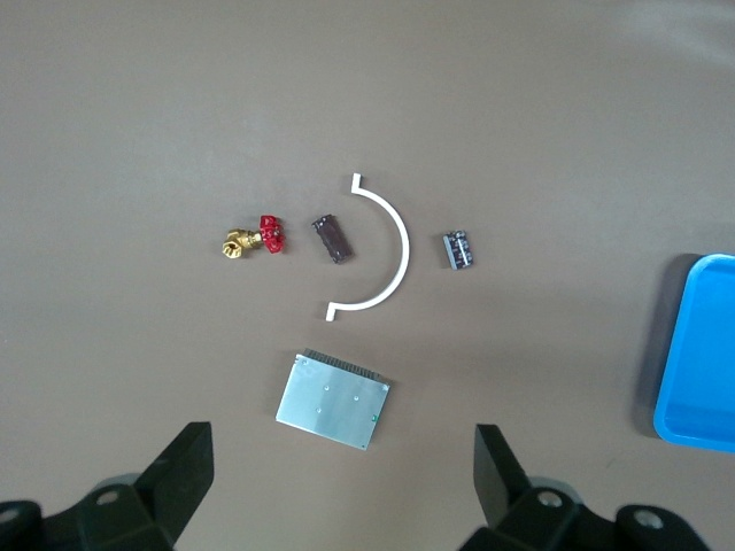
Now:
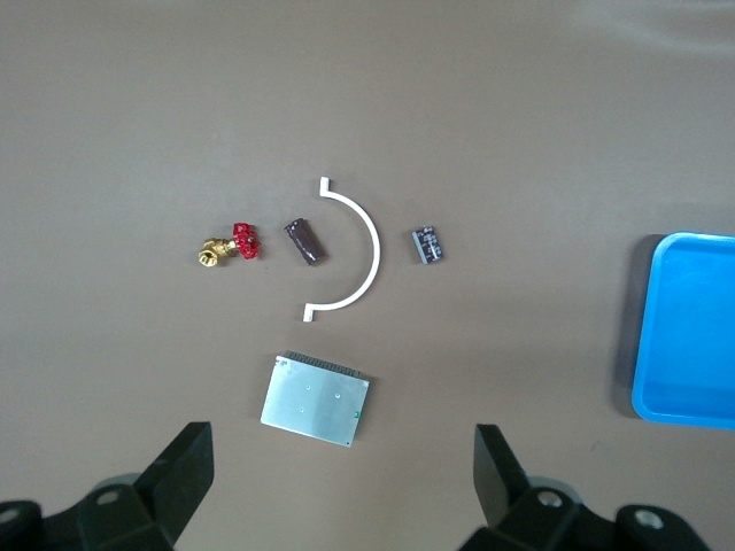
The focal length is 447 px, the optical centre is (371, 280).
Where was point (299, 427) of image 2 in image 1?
[314, 427]
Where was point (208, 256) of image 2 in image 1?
[232, 247]
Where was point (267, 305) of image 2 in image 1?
[288, 301]
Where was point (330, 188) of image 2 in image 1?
[361, 185]
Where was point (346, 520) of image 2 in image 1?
[355, 522]
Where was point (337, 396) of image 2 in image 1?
[355, 398]
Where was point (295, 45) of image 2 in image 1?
[335, 33]
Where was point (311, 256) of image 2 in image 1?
[338, 254]
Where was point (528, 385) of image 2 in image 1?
[549, 398]
